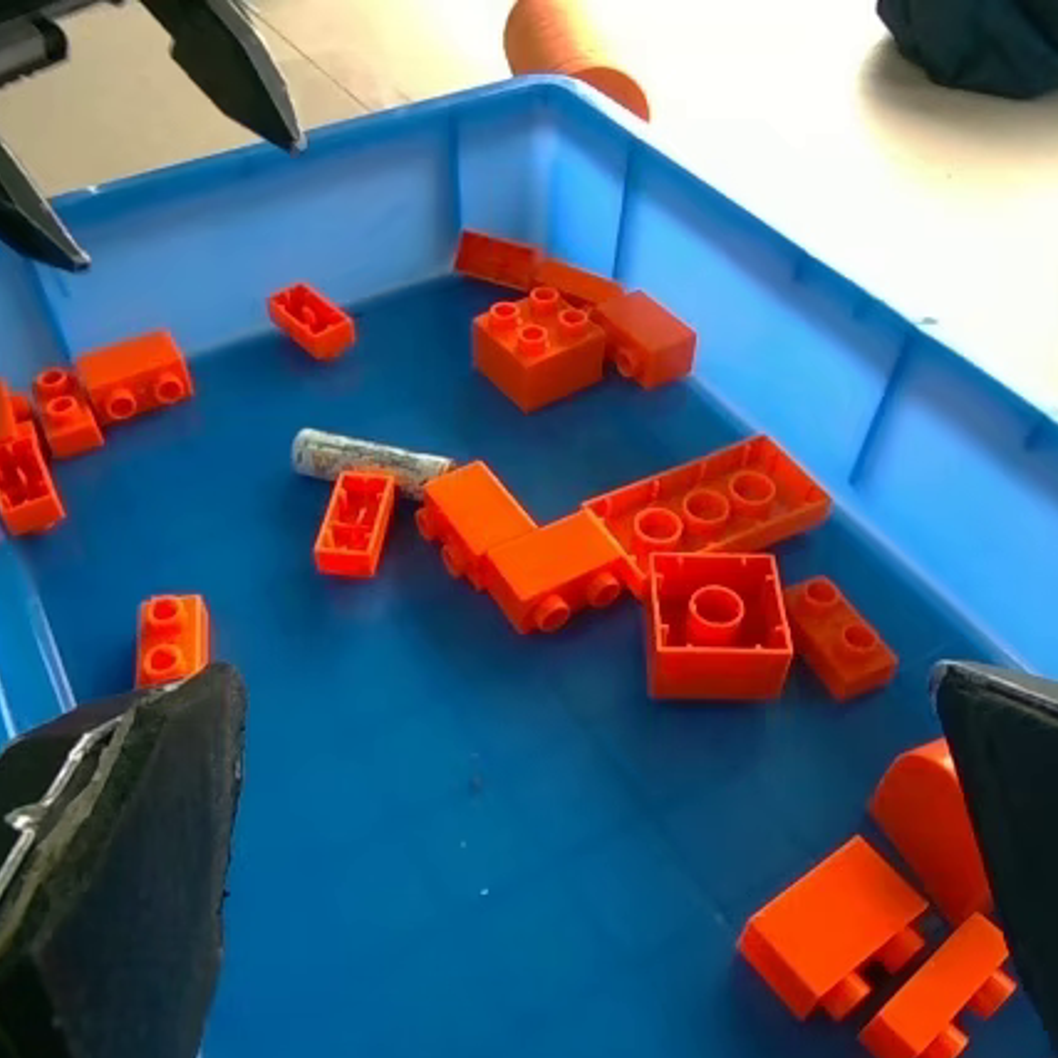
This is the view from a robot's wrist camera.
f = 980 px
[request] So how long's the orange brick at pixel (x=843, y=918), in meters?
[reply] 0.032 meters
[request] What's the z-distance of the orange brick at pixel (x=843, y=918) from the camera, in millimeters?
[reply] 184 millimeters
